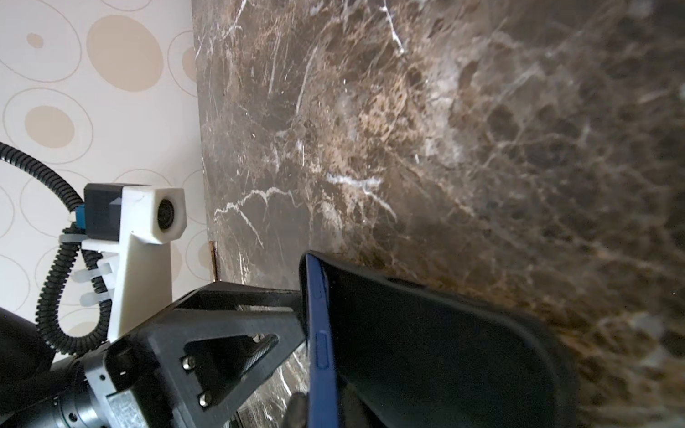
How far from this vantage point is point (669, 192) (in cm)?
6.7

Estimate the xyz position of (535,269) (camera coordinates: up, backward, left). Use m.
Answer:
(-0.015, -0.089, -0.054)

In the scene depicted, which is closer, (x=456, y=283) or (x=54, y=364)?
(x=456, y=283)

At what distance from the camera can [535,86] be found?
0.09m

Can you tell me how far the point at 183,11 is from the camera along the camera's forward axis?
53.6cm

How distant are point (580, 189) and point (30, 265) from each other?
0.68 meters

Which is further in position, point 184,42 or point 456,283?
point 184,42

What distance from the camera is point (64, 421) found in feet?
0.56

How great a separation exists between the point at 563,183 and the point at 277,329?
0.14 metres

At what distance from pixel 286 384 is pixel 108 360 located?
0.16m

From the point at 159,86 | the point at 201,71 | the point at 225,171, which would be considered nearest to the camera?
the point at 225,171

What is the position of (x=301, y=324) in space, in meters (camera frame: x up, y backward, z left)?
(-0.059, -0.168, 0.023)

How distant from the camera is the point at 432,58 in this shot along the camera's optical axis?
0.12 m

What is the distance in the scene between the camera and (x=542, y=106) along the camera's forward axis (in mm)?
86

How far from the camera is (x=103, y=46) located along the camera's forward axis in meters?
0.48

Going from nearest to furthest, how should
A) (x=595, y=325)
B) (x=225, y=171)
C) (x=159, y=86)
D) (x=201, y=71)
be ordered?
(x=595, y=325) → (x=225, y=171) → (x=201, y=71) → (x=159, y=86)

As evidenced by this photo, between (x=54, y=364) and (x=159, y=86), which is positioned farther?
(x=159, y=86)

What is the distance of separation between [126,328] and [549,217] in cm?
21.0

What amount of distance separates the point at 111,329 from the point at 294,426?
0.495 feet

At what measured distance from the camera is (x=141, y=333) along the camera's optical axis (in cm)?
15.3

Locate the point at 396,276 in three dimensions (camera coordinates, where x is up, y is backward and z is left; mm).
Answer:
(-26, -136, -24)

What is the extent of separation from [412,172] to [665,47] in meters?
0.07

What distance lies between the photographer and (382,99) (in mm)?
137
